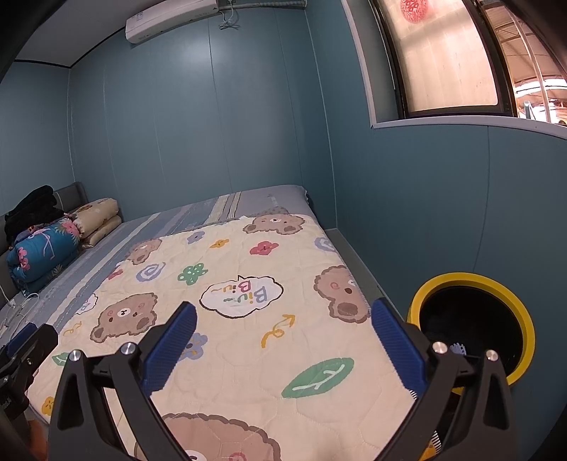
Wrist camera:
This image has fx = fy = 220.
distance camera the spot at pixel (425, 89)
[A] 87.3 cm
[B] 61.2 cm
B
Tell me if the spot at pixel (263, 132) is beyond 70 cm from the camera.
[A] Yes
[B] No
A
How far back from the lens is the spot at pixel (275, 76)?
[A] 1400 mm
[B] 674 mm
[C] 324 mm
A
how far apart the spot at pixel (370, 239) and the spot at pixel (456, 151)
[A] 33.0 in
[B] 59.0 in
A
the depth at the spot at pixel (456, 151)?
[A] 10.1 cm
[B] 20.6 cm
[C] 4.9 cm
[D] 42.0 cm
D
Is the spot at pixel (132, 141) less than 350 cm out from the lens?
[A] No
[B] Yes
B
